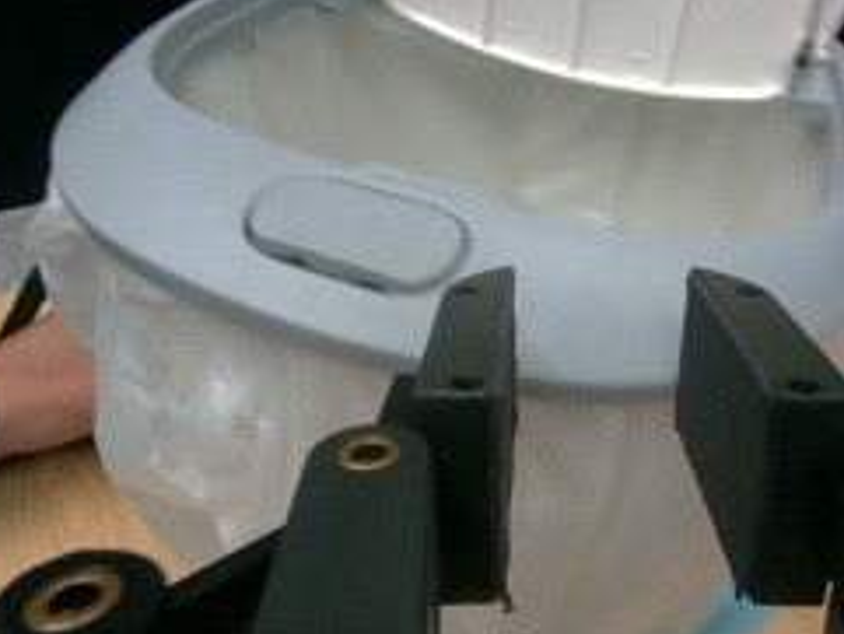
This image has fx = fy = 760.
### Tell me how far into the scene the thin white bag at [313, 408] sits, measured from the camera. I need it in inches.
About 5.6 in

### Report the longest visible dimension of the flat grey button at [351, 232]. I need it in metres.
About 0.041 m

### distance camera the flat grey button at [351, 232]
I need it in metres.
About 0.136 m

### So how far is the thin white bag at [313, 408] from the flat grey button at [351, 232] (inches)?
About 1.3 in

